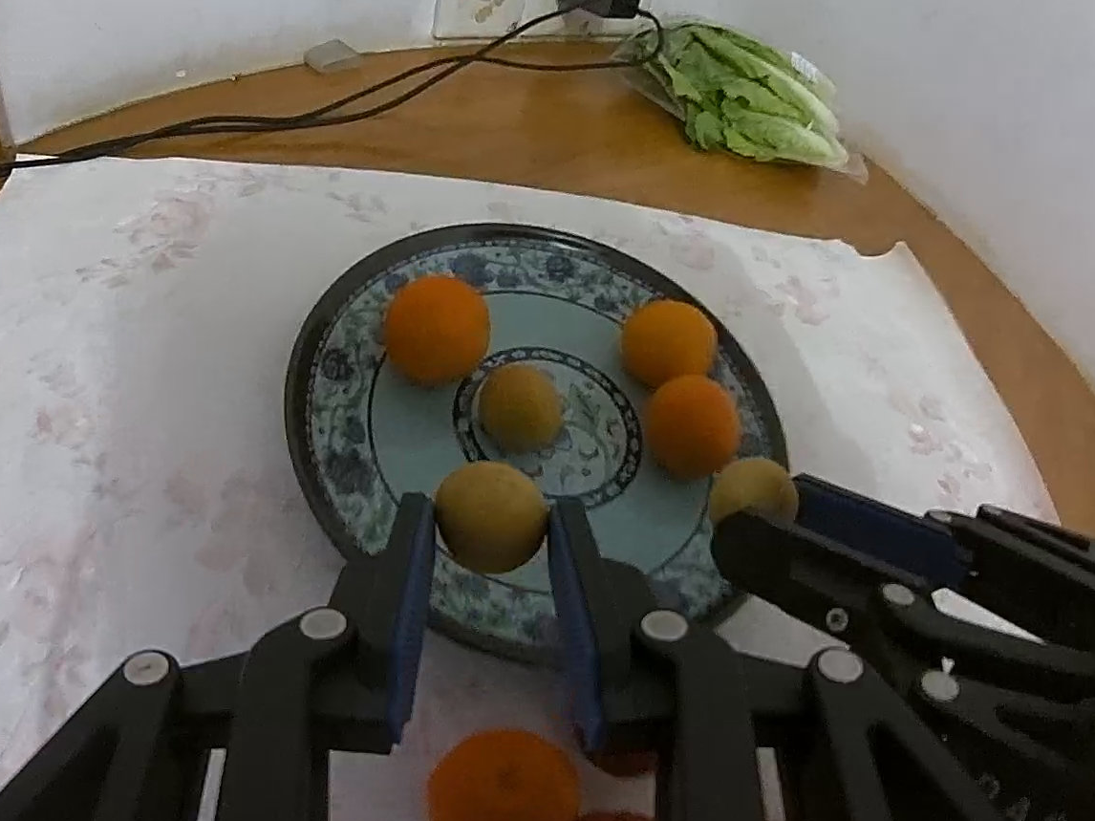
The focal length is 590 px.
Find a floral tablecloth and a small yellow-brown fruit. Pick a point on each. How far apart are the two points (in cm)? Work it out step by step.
Floral tablecloth: pixel (31, 474), depth ~ 14.7 cm
Small yellow-brown fruit: pixel (493, 518), depth ~ 11.5 cm
Offset across the image ~ 15.0 cm
Depth offset = 14.7 - 11.5 = 3.2 cm
Distance = sqrt(offset across the image**2 + depth offset**2) = sqrt(15.0**2 + 3.2**2) = 15.3 cm
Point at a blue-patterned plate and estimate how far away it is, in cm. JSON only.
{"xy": [317, 399], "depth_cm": 17.7}
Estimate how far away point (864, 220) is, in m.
0.41
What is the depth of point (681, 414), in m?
0.19
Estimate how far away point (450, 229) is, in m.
0.23
